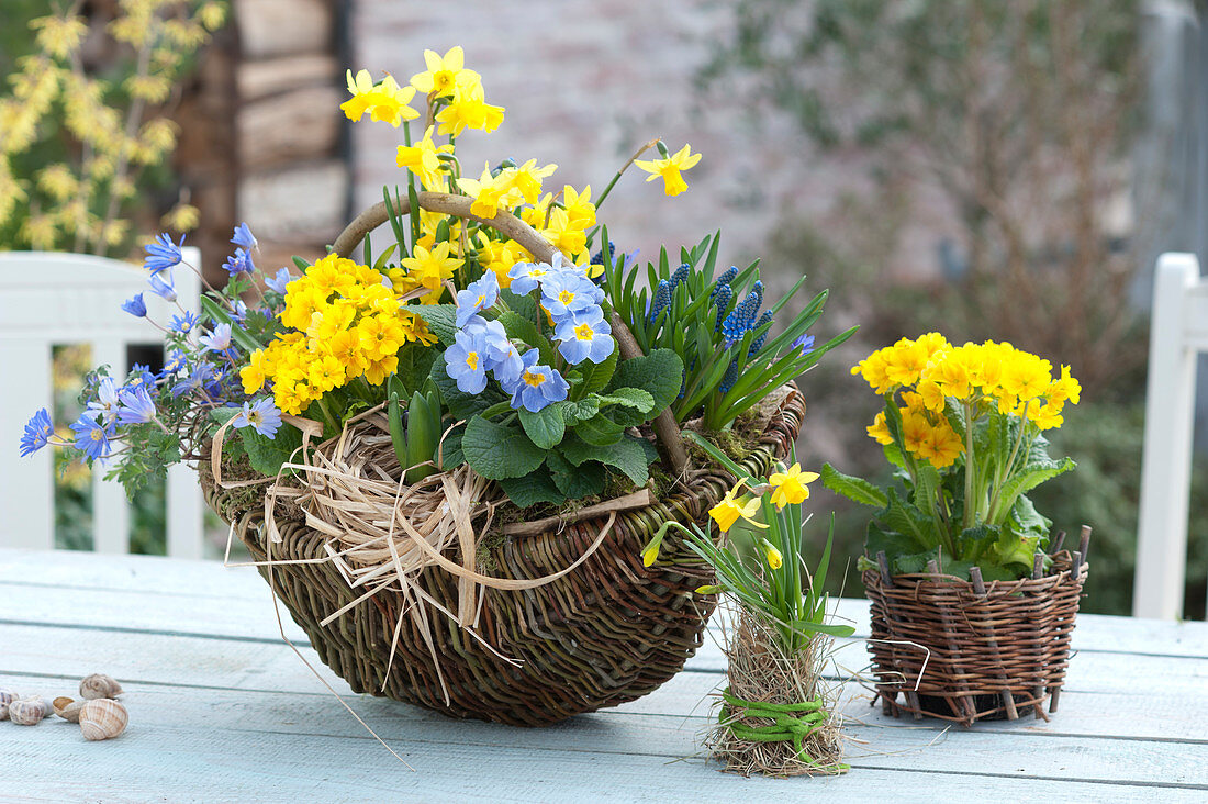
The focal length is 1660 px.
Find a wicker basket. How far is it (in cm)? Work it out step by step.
Location: (973, 643)
Endpoints: (873, 655), (1072, 631)
Apparent span = √((1072 - 873)² + (655 - 631)²) = 200 px
True span ≈ 13.3 cm
Depth = focal length × true span / apparent span = 1660 × 13.3 / 200 = 110.4 cm
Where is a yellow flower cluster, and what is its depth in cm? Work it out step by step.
Location: (963, 383)
Endpoints: (854, 373), (1078, 386)
Apparent span = √((1078 - 854)² + (386 - 373)²) = 224 px
True span ≈ 14.7 cm
Depth = focal length × true span / apparent span = 1660 × 14.7 / 224 = 108.9 cm
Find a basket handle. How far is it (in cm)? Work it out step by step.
Location: (539, 253)
Endpoints: (377, 202), (686, 451)
Apparent span = √((686 - 377)² + (451 - 202)²) = 397 px
True span ≈ 24.2 cm
Depth = focal length × true span / apparent span = 1660 × 24.2 / 397 = 101.2 cm
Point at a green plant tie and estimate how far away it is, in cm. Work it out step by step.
Location: (781, 723)
Endpoints: (720, 711), (849, 766)
Apparent span = √((849 - 720)² + (766 - 711)²) = 140 px
True span ≈ 8.7 cm
Depth = focal length × true span / apparent span = 1660 × 8.7 / 140 = 103.2 cm
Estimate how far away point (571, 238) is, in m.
1.050
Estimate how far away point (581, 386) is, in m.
0.999
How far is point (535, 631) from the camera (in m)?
0.999
